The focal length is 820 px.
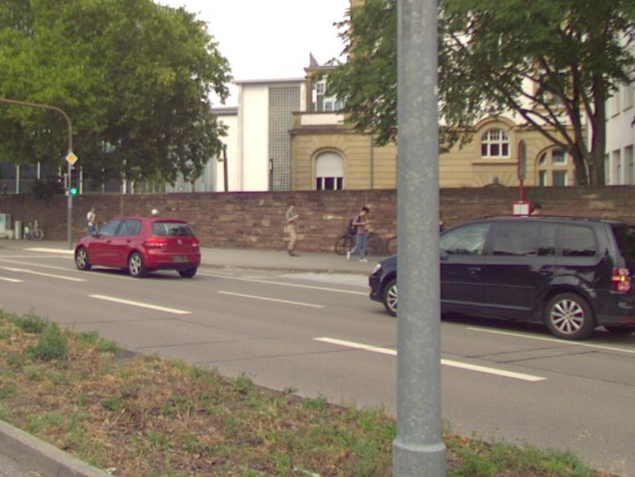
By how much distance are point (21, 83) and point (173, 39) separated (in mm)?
7781

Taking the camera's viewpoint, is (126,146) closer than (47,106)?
No

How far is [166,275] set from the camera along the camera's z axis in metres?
18.8

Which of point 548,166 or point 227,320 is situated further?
point 548,166

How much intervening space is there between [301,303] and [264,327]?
434 cm

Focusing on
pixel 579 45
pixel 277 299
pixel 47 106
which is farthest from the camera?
pixel 47 106

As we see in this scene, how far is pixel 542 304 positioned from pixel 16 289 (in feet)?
31.3

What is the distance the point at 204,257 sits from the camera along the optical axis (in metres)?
19.0

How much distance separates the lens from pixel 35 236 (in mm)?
41037

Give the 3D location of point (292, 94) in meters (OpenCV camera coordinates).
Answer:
(-2.30, -12.19, 72.29)

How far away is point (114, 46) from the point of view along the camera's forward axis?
1511 inches

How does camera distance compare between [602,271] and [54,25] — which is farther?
[54,25]

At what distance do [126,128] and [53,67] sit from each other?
810 centimetres

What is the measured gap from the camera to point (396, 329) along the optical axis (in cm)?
1191

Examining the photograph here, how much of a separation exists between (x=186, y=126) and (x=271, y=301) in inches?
1231

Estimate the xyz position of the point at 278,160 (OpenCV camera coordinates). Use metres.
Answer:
(-3.60, -6.65, 72.57)

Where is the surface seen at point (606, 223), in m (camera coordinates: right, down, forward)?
(3.70, -0.22, 11.75)

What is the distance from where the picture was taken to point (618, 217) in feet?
38.7

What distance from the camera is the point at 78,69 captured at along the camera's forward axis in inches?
1416

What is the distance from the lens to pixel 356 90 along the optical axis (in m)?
25.2

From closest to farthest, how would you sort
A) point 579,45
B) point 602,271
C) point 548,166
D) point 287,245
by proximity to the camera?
point 602,271
point 579,45
point 287,245
point 548,166

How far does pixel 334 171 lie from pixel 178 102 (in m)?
11.1

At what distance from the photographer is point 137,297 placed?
15162mm
